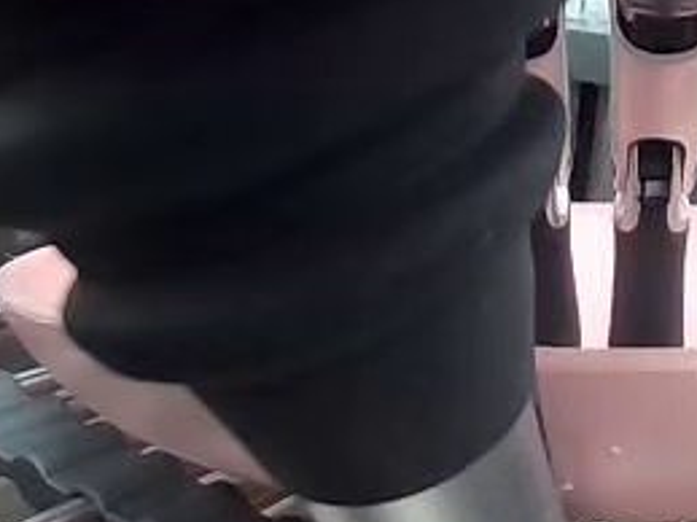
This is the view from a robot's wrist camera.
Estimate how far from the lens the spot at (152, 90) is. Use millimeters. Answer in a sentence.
The camera is separated from the spot at (152, 90) by 49 millimeters.
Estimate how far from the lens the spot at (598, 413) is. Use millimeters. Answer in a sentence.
The camera is separated from the spot at (598, 413) by 78 millimeters.
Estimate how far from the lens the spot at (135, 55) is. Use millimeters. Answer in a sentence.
The camera is separated from the spot at (135, 55) by 49 millimeters.
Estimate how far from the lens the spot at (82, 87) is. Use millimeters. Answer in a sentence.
The camera is separated from the spot at (82, 87) by 50 millimeters.
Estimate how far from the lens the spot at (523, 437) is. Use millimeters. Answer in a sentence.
The camera is separated from the spot at (523, 437) by 71 millimeters.
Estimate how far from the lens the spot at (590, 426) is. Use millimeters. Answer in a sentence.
The camera is separated from the spot at (590, 426) by 79 millimeters.
